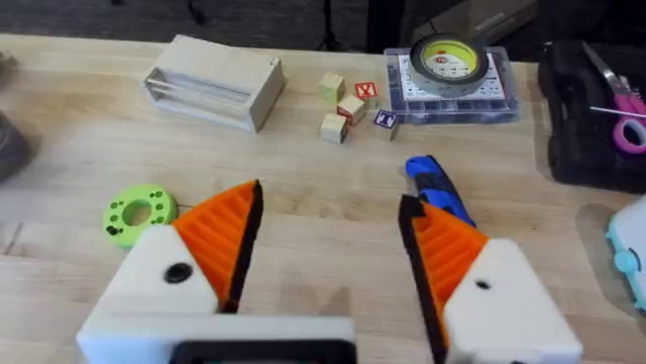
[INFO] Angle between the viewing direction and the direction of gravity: 30 degrees
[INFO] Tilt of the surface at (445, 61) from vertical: 84 degrees
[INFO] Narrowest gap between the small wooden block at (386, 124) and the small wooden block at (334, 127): 38 mm
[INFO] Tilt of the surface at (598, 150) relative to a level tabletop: 7 degrees
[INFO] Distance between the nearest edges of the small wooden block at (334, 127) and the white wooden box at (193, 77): 86 mm
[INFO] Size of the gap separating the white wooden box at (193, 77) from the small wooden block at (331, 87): 56 mm
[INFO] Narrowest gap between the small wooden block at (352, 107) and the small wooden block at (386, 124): 23 mm
